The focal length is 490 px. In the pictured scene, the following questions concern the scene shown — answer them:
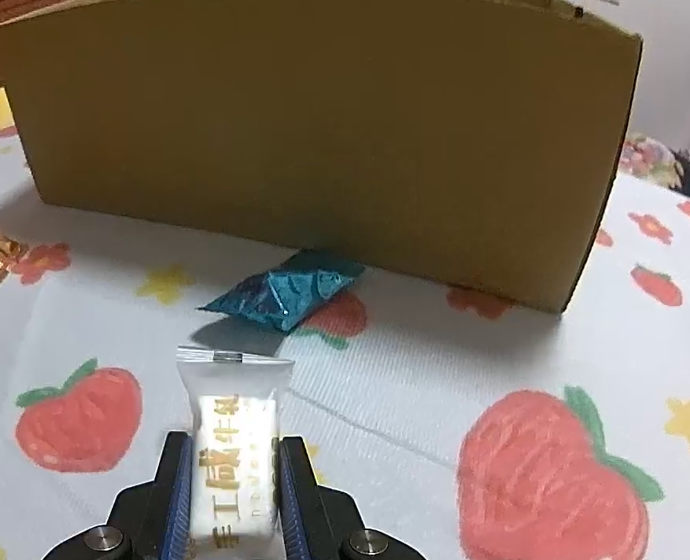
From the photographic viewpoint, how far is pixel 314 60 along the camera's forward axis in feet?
0.545

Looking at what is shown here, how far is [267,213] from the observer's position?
220 mm

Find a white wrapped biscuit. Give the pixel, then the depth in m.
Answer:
[234,471], 0.103 m

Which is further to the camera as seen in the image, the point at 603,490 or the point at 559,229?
the point at 559,229

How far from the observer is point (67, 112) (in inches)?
8.31

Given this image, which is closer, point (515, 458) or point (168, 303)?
point (515, 458)

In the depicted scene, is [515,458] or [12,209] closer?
[515,458]

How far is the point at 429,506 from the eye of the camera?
13.3 centimetres

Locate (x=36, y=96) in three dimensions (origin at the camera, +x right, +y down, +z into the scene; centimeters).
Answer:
(-15.8, -10.4, 20.8)

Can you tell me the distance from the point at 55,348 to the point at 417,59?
0.178 m

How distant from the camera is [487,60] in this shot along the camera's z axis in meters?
0.149

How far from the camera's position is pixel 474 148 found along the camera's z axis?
0.562 ft

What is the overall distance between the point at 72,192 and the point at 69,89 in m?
0.071

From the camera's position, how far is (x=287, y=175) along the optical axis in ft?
0.666

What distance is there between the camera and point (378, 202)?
199mm

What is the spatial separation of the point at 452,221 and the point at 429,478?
101 millimetres

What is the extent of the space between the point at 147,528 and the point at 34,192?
0.953 feet

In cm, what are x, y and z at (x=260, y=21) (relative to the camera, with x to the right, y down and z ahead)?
(-2.6, -9.6, 16.0)
